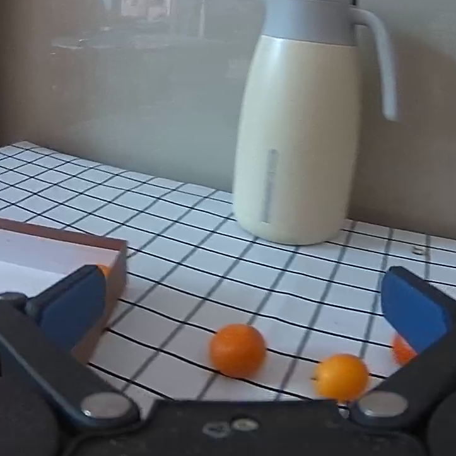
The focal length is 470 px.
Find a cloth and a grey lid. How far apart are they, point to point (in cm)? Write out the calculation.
Cloth: at (184, 299), depth ≈ 40.0 cm
Grey lid: at (308, 18), depth ≈ 45.4 cm
Offset across the image ≈ 28.8 cm
Depth offset = 45.4 - 40.0 = 5.4 cm
Distance = √(offset across the image² + depth offset²) = √(28.8² + 5.4²) = 29.3 cm
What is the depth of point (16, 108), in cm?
78.4
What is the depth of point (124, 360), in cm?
31.6
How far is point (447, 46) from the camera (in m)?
0.520
